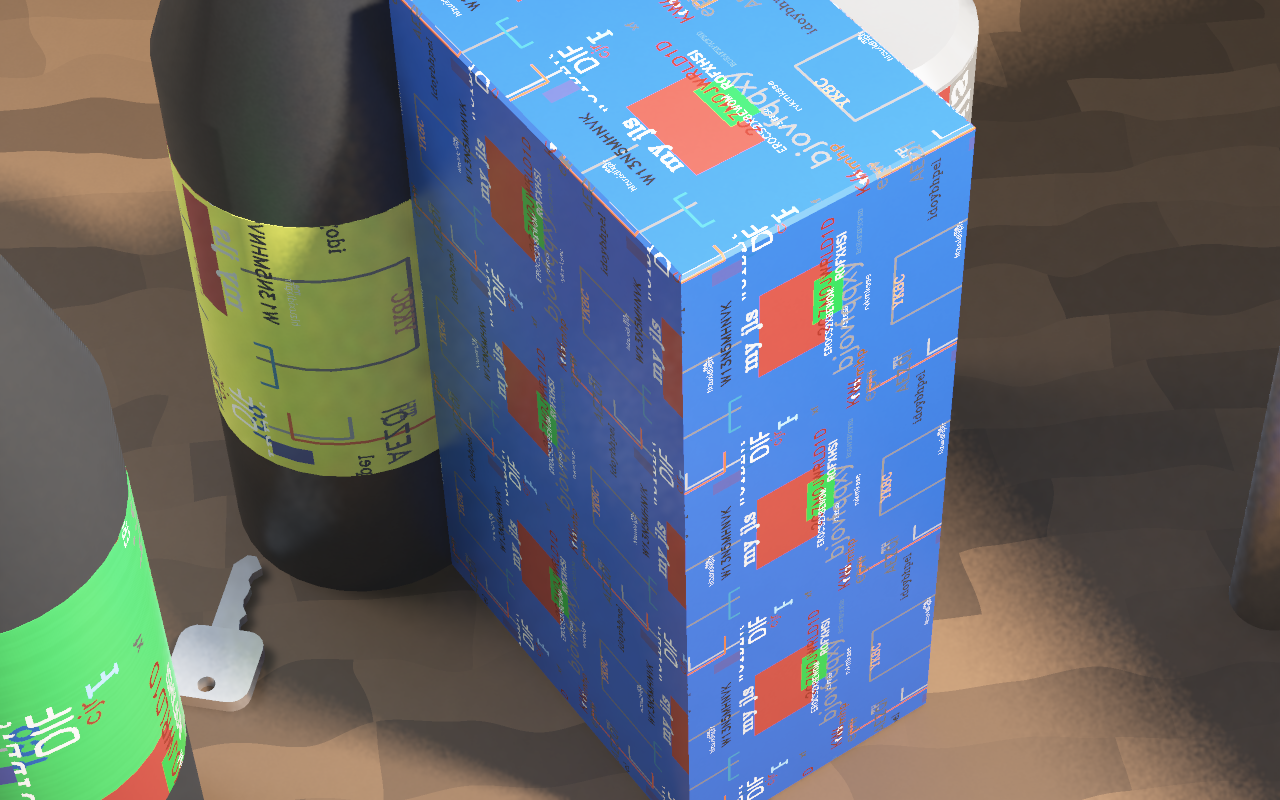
Pixel (968, 322) or pixel (858, 354): which one is nearer the camera?
pixel (858, 354)
The key seen at (222, 649) — depth?
0.649 meters
Estimate how far from the lens pixel (1212, 269) is.
0.721 meters
what depth is pixel (696, 693) at
0.577 meters
Could you check if pixel (47, 487) is closer to the camera than 0.81 meters? Return a boolean.
true
